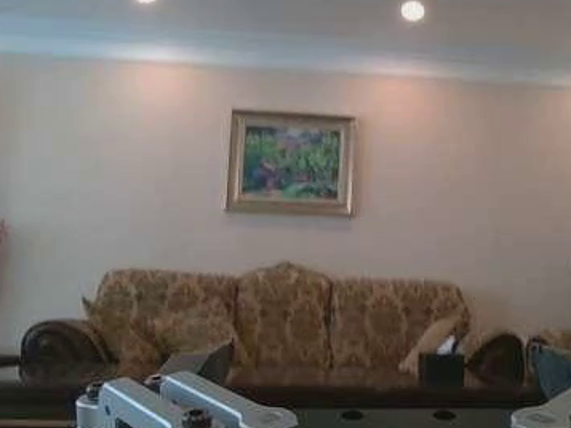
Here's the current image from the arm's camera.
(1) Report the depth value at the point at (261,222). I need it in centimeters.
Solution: 388 cm
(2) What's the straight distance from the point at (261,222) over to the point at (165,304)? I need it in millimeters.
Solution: 780 mm
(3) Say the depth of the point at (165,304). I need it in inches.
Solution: 136 in
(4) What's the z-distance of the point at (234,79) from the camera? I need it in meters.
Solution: 4.05 m
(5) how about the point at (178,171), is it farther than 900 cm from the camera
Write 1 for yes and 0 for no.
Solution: 0
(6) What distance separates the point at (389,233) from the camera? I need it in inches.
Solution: 152 in
